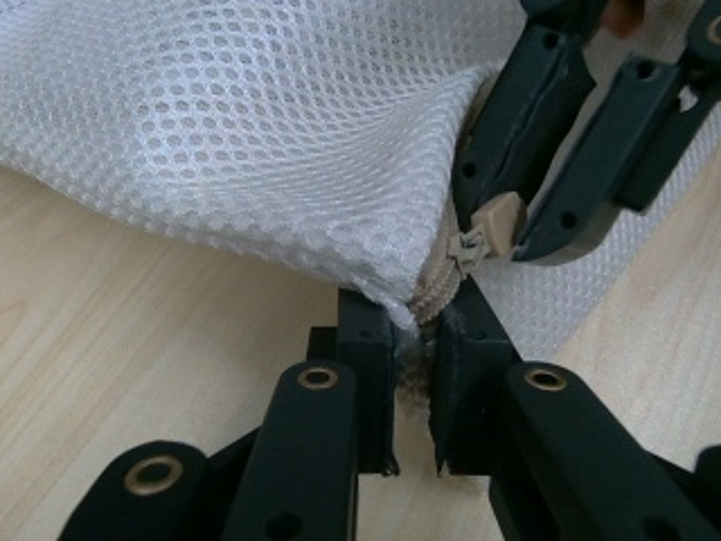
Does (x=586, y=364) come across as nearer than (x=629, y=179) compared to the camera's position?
No

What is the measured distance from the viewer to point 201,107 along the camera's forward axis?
118mm

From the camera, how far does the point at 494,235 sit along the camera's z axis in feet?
0.29

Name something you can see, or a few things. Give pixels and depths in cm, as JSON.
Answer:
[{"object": "beige zipper", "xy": [429, 296], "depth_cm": 8.6}]

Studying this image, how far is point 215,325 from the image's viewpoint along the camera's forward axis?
0.483 feet

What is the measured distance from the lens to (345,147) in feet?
0.40

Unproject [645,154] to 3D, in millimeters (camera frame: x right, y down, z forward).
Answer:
(52, -21, 89)

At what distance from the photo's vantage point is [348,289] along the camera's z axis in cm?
8.9

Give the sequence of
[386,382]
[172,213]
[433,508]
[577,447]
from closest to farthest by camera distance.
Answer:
[577,447] → [386,382] → [172,213] → [433,508]

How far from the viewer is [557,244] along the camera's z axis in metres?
0.09

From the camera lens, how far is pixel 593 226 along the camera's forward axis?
3.47 inches

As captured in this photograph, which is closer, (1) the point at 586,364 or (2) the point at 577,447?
(2) the point at 577,447

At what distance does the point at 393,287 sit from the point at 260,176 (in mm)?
44

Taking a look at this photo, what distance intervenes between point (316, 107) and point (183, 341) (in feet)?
0.26

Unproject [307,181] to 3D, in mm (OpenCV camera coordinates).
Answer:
(-11, -19, 102)

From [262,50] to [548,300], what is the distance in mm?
102

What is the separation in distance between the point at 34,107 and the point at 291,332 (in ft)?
0.31

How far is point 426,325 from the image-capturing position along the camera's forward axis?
8.8 cm
